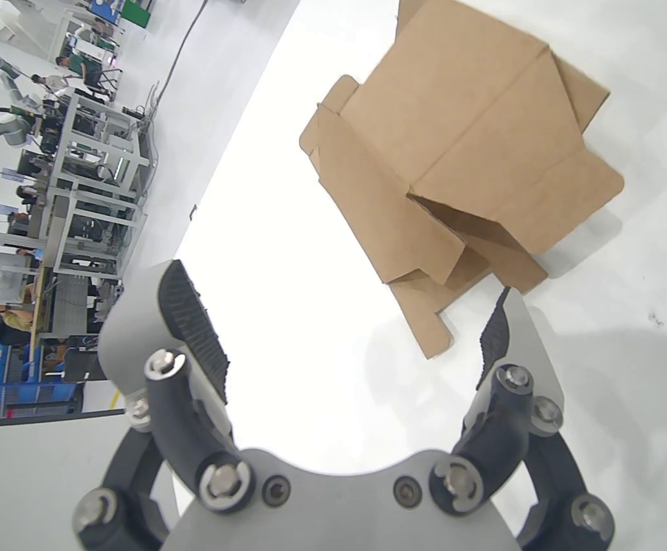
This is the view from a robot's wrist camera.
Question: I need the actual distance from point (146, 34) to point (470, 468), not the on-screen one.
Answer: 6766 mm.

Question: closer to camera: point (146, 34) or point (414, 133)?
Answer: Point (414, 133).

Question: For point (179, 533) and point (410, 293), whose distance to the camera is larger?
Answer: Point (410, 293).

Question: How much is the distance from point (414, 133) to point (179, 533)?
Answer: 165 mm.

